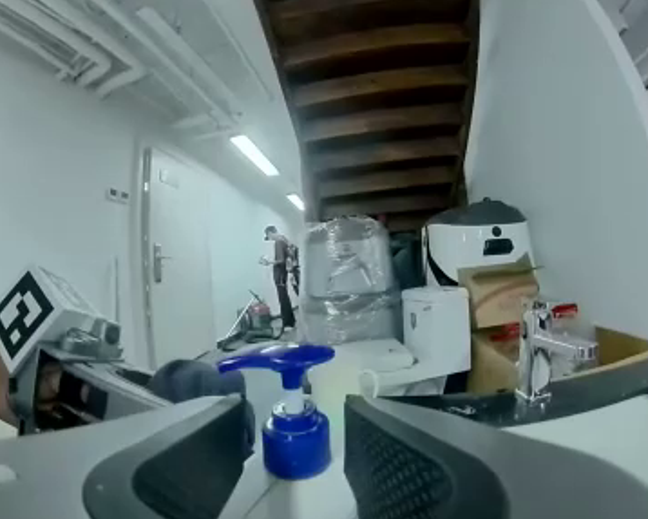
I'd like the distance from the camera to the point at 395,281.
1.48 m
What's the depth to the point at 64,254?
1.24 m
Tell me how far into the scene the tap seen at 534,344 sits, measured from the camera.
0.38 m
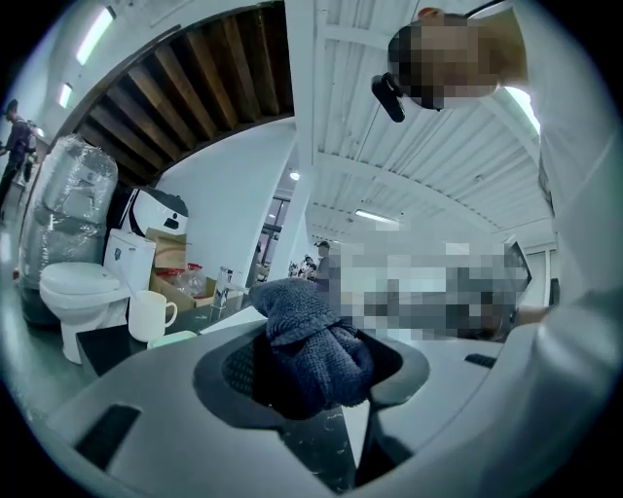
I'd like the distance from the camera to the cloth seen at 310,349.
0.06 m
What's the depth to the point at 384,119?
1.25 m
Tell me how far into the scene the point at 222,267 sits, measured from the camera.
0.54 m
